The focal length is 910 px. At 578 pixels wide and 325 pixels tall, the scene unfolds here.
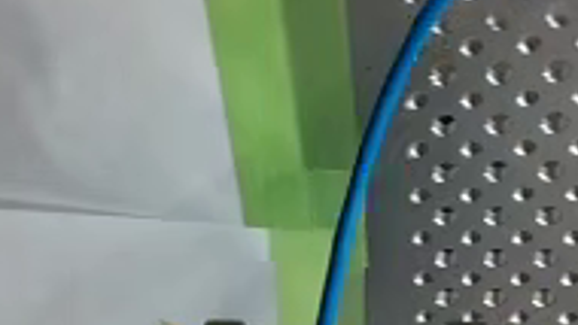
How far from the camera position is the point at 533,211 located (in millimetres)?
356

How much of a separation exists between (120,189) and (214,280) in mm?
57

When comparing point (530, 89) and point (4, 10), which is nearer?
point (530, 89)

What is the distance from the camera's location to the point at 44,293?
0.429 m

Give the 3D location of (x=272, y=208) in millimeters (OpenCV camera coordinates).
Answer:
(-7, 19, 377)

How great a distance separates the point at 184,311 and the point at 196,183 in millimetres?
71

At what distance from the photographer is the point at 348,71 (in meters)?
0.343

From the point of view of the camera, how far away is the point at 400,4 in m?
0.328

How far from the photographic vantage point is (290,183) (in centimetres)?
37.0

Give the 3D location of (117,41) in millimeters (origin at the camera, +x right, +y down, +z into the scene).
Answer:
(-64, -45, 356)

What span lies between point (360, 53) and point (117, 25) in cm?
9.2

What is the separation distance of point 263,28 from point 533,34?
97mm

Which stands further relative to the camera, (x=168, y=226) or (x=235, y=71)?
(x=168, y=226)

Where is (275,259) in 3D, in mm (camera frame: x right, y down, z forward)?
(-6, 41, 389)

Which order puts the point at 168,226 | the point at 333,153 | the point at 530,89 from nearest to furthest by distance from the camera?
the point at 530,89
the point at 333,153
the point at 168,226

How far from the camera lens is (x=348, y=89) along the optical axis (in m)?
0.347

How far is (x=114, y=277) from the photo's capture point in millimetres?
415

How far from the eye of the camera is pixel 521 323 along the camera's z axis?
38.2 cm

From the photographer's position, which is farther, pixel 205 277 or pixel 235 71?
pixel 205 277

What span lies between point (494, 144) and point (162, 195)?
0.138 m

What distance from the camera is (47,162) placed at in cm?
39.1

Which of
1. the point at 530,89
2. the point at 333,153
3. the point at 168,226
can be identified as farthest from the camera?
the point at 168,226

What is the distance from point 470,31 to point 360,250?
10.3 centimetres
